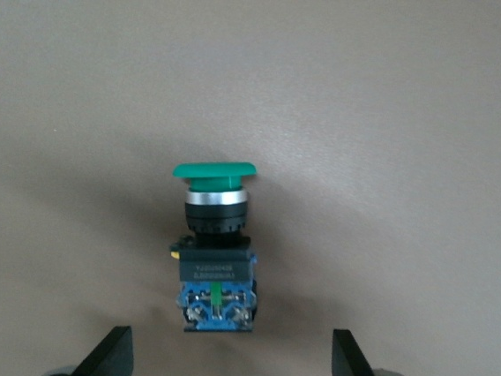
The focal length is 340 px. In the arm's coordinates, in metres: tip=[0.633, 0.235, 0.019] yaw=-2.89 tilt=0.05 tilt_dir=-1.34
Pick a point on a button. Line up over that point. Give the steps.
Button: pixel (213, 257)
Going straight down, the gripper lands at: (238, 318)
Gap right in the image ≈ -0.009 m
Gap up in the image ≈ 0.041 m
Image right, in the arm's axes = (cos(yaw), sin(yaw)) = (cos(-2.89), sin(-2.89)) = (-0.969, -0.249)
Image up, in the arm's axes = (-sin(yaw), cos(yaw)) = (0.249, -0.969)
Move = gap right × image right + gap up × image up = -0.009 × (-0.969, -0.249) + 0.041 × (0.249, -0.969) = (0.019, -0.037) m
Goal = tip + move = (0.633, 0.235) + (0.019, -0.037) = (0.652, 0.198) m
Length of the move = √(0.019² + (-0.037)²) = 0.042 m
Lined up to begin with (within 0.02 m)? 0.042 ≥ 0.02, so no
